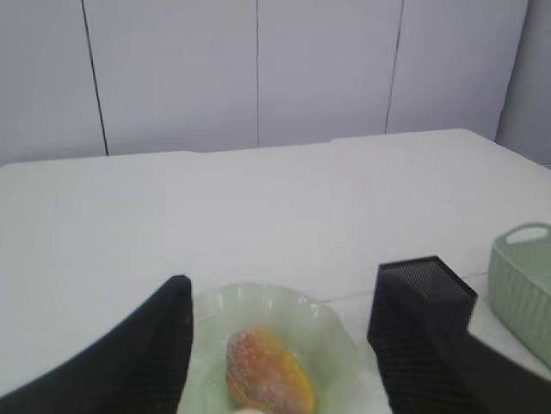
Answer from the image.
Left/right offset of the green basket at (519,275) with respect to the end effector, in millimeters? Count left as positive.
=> -266
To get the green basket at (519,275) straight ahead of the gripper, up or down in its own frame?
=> down
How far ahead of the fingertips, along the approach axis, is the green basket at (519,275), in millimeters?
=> 312
